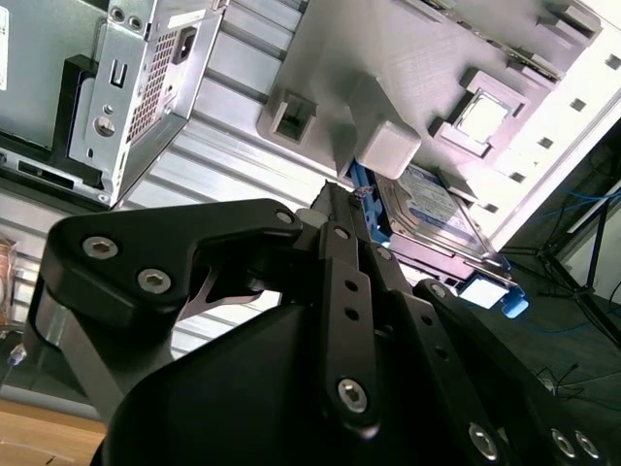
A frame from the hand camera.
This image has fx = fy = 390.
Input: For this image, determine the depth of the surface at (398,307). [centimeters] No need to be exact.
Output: approximately 10 cm
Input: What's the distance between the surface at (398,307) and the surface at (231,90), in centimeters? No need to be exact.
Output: approximately 29 cm
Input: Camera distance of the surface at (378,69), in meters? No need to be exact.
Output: approximately 0.32 m
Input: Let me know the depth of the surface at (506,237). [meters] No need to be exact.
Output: approximately 0.42 m
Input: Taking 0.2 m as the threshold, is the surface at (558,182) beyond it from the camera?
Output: yes
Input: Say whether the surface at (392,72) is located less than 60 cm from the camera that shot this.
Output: yes
